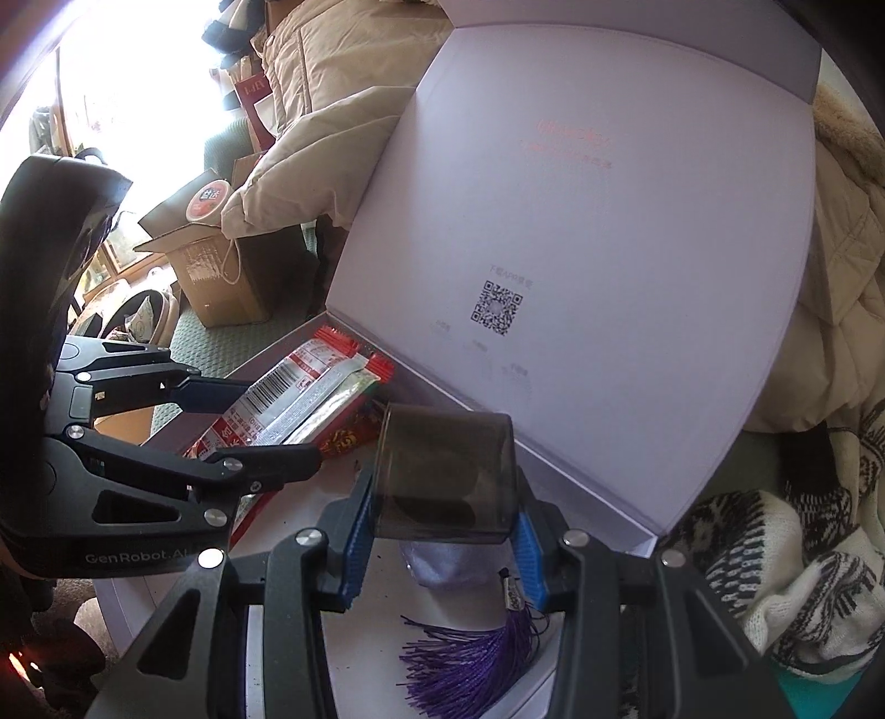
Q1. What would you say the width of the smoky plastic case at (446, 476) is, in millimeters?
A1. 44 mm

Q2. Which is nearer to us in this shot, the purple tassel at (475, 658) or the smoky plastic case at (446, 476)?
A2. the smoky plastic case

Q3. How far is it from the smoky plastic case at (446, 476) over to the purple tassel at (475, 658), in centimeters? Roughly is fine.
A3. 11 cm

